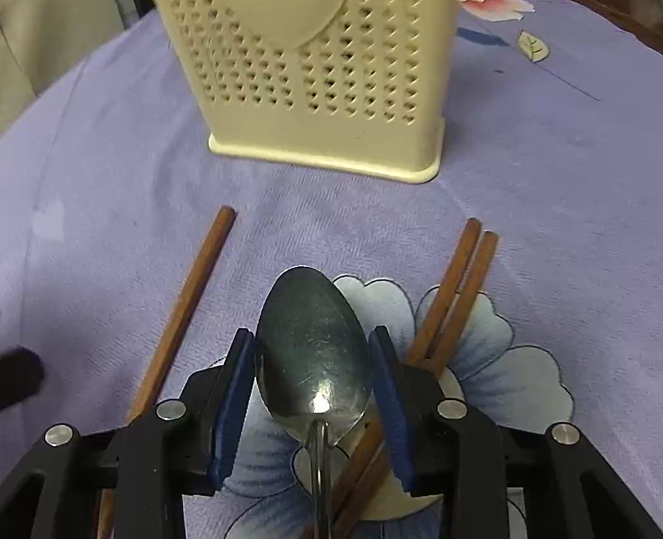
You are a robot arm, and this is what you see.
(1) Along the viewing direction, how far away is the surface at <618, 46> in centimeters? Tell me briefly.
Solution: Depth: 26.8 centimetres.
(2) I'd like to know the distance between the surface at <181, 445> and the surface at <204, 96>. [centimeters] Tell me briefly.
Solution: The distance is about 17.3 centimetres.
(3) Tell me how much more distant the surface at <277, 119> is than the surface at <181, 445>. [centimeters] Tell me briefly.
Solution: I'd say 11.1 centimetres.
(4) Say how far the surface at <411, 310> is from the surface at <277, 119>. [centimeters] Tell me briefly.
Solution: About 11.3 centimetres.
(5) Check whether the distance from the camera to the surface at <209, 101> exceeds 8.3 centimetres.
Solution: Yes
(6) Please estimate how far the surface at <209, 101> lies from the surface at <618, 46>. [centimeters] Tell me briefly.
Solution: Roughly 40.1 centimetres in a straight line.
(7) The surface at <358, 238> is how far from the camera in centimeters? Tell me briefly.
Solution: Looks like 17.5 centimetres.
(8) which is deeper the surface at <411, 310> or the surface at <204, 96>
Tell me briefly.
Solution: The surface at <204, 96> is more distant.
